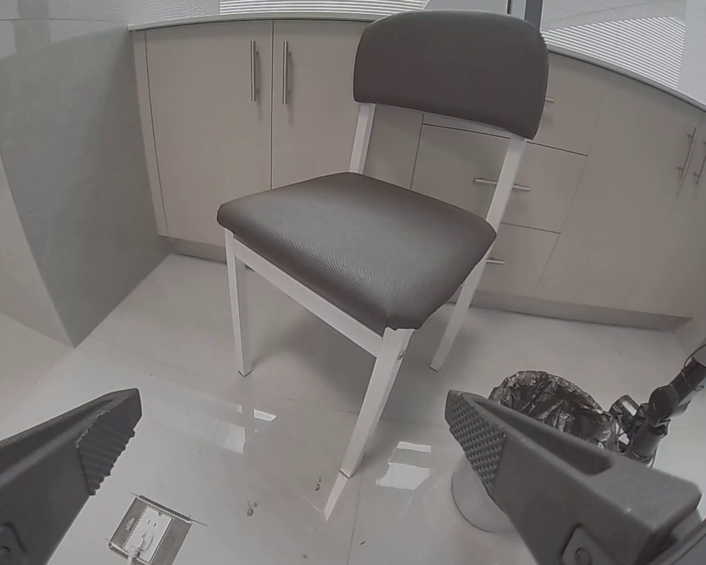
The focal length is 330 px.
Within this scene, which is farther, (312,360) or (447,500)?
(312,360)

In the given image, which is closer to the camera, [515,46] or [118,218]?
[515,46]

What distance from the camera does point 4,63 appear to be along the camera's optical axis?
0.290 meters

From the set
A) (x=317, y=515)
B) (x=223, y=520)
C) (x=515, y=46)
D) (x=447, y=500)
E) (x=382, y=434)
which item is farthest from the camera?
(x=382, y=434)

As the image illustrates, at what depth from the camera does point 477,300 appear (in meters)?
1.105

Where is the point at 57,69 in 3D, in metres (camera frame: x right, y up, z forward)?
(-0.607, 0.438, 0.417)

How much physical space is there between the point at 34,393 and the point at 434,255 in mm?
922

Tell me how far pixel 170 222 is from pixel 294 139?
516mm

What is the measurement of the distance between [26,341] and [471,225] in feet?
3.764

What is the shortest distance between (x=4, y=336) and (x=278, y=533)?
921 mm

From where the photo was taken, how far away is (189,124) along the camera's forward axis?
755 mm

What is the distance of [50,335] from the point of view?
665 mm

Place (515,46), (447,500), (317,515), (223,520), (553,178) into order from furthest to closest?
1. (553,178)
2. (447,500)
3. (317,515)
4. (223,520)
5. (515,46)

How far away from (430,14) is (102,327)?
111.5 cm

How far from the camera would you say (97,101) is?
0.563 metres

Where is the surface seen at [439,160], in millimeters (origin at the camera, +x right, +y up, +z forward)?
(222, 295, 785)

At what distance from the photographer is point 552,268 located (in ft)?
3.092

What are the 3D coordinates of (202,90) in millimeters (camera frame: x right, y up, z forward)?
(-377, 496, 699)

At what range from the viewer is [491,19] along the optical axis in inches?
17.65

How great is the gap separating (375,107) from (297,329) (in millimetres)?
624

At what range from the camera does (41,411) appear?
0.526 metres

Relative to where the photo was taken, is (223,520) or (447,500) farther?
(447,500)

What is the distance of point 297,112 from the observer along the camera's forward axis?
0.736 metres
